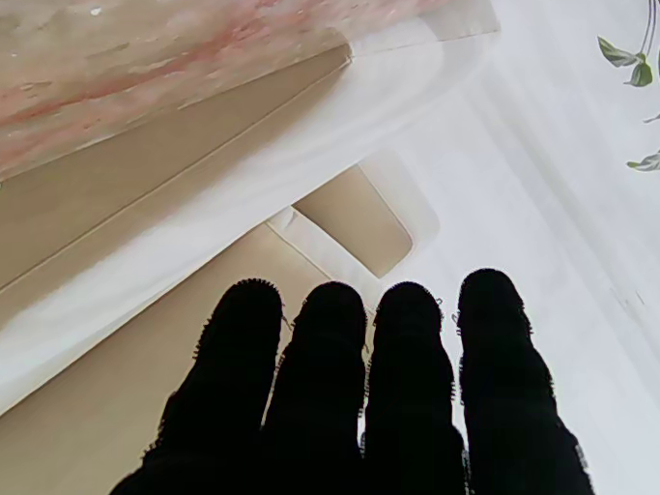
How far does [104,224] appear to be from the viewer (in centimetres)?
48.8

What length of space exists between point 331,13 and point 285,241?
9.05 inches

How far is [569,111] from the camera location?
0.751m

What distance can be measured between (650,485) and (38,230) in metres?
0.815

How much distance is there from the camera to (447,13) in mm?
679

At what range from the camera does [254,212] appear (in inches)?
21.58

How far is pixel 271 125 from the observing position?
0.568 metres

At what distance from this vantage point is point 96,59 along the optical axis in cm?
32.4

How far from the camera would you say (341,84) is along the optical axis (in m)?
0.618

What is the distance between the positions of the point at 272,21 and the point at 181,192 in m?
0.188

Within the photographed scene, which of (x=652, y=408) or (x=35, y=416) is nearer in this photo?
(x=35, y=416)

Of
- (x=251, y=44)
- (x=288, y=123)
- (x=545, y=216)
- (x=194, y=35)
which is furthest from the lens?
(x=545, y=216)

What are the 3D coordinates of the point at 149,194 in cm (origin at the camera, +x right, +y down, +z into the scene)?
(-15.9, -4.9, 50.6)

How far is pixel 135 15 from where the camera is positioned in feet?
0.956

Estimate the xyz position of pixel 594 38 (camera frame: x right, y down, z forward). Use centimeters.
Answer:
(42.9, -34.0, 78.5)

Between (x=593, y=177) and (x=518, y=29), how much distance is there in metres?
0.251

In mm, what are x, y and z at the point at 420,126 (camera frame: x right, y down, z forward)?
(116, -154, 653)

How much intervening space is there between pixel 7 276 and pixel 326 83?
1.170 feet

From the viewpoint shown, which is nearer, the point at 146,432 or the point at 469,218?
the point at 146,432

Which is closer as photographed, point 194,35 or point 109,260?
point 194,35

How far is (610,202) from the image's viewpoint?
76.0 centimetres

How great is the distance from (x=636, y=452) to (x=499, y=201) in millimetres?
414

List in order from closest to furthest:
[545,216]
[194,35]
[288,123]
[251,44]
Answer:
[194,35] → [251,44] → [288,123] → [545,216]
